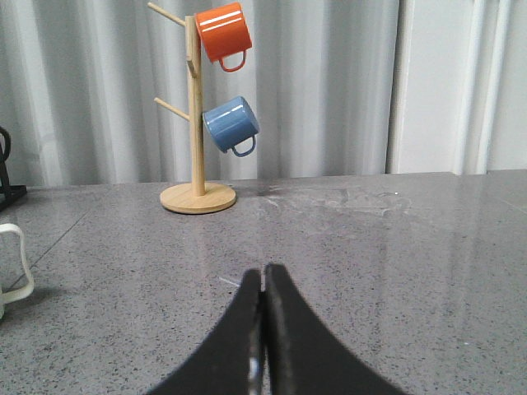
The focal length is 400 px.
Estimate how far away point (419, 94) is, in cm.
76.3
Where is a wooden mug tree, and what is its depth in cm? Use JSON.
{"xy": [200, 197], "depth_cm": 65.1}
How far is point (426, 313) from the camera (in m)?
0.371
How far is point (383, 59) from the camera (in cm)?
74.8
